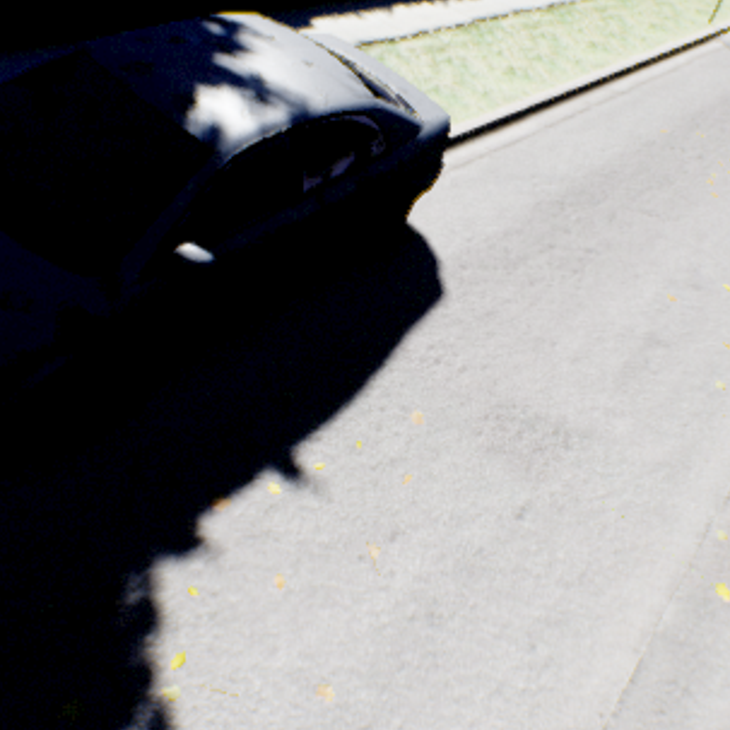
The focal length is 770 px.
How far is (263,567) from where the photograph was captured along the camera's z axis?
15.1 ft

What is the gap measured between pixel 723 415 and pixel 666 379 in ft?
1.82

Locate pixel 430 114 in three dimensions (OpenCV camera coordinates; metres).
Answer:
(0.59, -2.20, 6.52)

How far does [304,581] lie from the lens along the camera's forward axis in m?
4.59

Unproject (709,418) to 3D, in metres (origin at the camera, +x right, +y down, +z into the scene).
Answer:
(2.92, 0.44, 6.26)

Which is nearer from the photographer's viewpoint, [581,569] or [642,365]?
[581,569]

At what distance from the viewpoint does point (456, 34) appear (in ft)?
35.8

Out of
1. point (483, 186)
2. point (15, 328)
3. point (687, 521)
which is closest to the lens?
point (15, 328)

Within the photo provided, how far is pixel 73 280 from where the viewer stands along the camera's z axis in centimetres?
436

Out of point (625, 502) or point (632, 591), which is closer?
point (632, 591)

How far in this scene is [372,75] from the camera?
6532 millimetres

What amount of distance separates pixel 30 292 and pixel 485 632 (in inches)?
123

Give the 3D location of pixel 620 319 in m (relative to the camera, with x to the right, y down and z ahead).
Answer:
(2.42, -0.44, 6.98)

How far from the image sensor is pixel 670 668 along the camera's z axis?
15.2ft

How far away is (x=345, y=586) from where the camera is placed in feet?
15.1

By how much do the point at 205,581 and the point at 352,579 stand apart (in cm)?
81

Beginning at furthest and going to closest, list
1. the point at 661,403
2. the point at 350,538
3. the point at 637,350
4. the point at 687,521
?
the point at 637,350 → the point at 661,403 → the point at 687,521 → the point at 350,538

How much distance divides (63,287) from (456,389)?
2857mm

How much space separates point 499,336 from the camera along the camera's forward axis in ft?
21.2

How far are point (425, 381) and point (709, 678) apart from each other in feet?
8.81

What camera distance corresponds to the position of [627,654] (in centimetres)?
464

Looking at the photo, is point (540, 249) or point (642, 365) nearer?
point (642, 365)

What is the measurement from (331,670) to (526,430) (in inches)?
90.5
